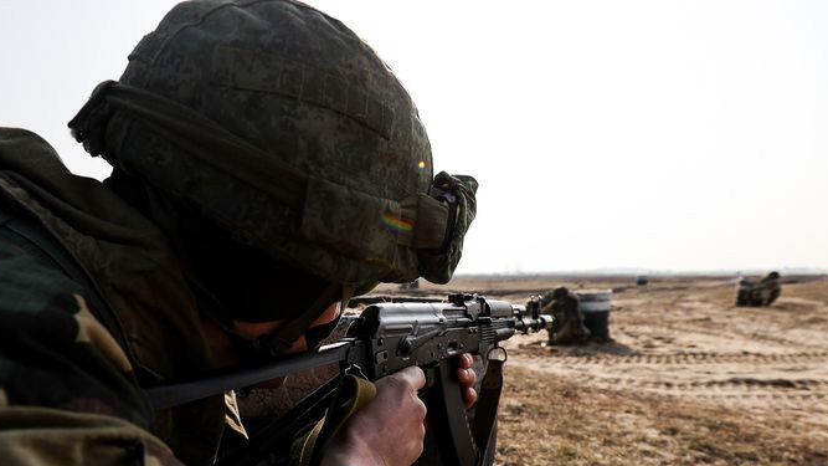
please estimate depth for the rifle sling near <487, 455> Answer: ~83.3 cm
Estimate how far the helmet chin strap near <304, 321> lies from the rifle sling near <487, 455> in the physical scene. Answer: ~39.5 cm
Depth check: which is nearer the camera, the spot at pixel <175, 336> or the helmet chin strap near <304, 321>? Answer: the spot at pixel <175, 336>
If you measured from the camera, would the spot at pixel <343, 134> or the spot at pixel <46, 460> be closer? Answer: the spot at pixel <46, 460>
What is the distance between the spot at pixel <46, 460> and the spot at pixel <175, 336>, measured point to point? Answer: ~16.1 cm
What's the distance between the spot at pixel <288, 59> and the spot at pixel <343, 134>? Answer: ~6.8 cm
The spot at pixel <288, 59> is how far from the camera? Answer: ~50.6 cm
